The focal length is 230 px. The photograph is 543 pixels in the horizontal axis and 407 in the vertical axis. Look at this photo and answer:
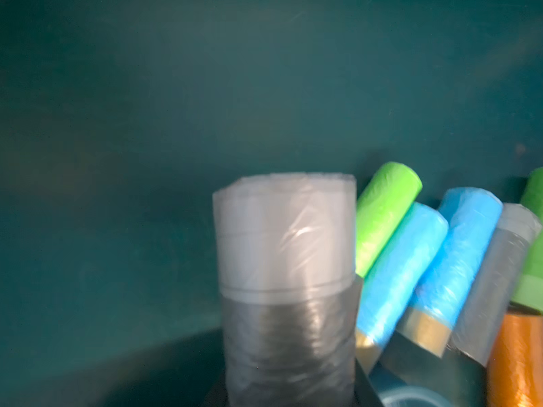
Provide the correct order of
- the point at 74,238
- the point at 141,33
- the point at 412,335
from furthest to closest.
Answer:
1. the point at 141,33
2. the point at 74,238
3. the point at 412,335

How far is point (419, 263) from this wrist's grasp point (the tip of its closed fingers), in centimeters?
16.3

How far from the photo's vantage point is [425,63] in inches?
10.37

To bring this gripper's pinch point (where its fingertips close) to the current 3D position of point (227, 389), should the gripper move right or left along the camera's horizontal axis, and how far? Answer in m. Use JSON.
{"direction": "left", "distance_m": 0.020}

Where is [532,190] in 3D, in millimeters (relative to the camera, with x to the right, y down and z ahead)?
(298, -14, 239)

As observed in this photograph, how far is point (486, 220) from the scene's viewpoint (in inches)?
8.00

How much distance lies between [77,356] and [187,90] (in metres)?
0.243

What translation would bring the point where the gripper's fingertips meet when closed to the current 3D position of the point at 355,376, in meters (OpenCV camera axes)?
(0.019, -0.005, -0.026)

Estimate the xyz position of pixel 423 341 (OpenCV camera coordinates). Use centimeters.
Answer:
(13.4, 11.4, 18.7)

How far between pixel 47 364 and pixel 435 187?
1.323 feet

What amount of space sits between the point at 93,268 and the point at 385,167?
277 mm

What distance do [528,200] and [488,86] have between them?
0.137 metres

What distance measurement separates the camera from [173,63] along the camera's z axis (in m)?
0.235

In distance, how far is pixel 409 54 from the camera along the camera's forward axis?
26.3 centimetres

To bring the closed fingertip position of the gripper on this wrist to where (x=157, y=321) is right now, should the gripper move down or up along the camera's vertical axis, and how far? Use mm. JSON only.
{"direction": "down", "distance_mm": 45}

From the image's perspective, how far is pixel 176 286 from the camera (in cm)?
21.3

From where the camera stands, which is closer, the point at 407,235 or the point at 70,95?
the point at 407,235

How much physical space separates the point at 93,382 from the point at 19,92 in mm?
244

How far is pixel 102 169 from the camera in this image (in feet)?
0.717

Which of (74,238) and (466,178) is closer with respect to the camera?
(74,238)

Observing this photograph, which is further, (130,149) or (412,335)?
(130,149)

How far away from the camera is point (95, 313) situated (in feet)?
0.672

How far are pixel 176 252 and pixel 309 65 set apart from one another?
8.85 inches

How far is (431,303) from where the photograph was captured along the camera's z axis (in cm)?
19.2

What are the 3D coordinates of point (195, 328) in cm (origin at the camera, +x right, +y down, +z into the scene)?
(-6.9, 10.8, 21.0)

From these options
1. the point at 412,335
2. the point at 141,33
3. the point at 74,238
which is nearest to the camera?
the point at 412,335

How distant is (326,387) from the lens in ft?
0.190
